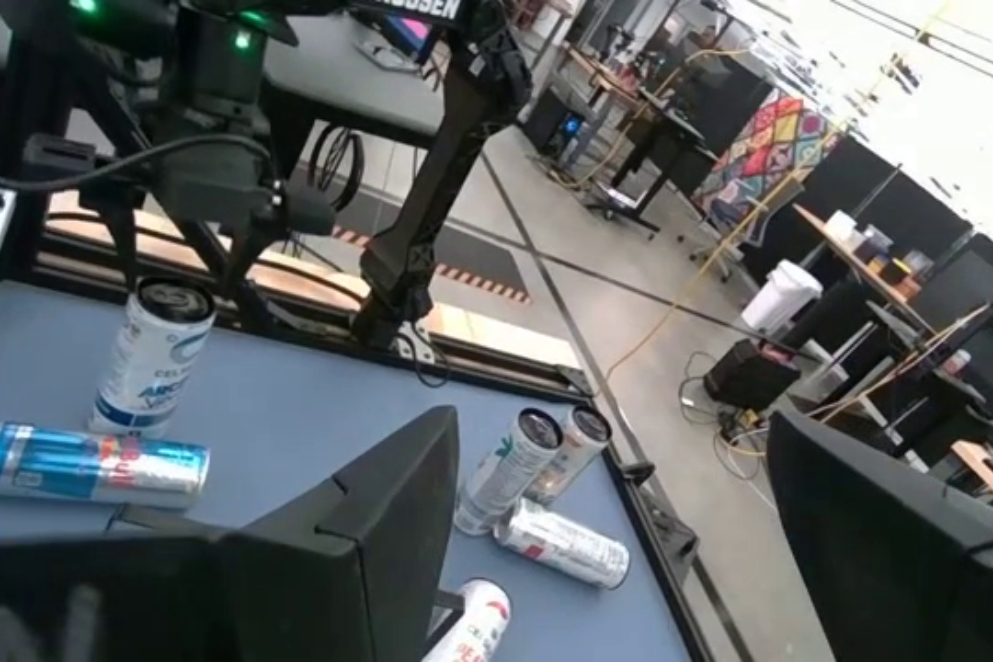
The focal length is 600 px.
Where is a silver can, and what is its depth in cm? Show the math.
Position in the image: (537, 534)
Opposite edges: (553, 567), (574, 522)
Apparent size = sqrt((574 - 553)^2 + (567 - 522)^2) = 50 px
Real size: about 5.4 cm
Distance from the camera = focal length * real size / apparent size = 600 * 5.4 / 50 = 64.8 cm
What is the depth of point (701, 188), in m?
5.355
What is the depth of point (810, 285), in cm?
465.8
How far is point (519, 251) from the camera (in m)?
3.476
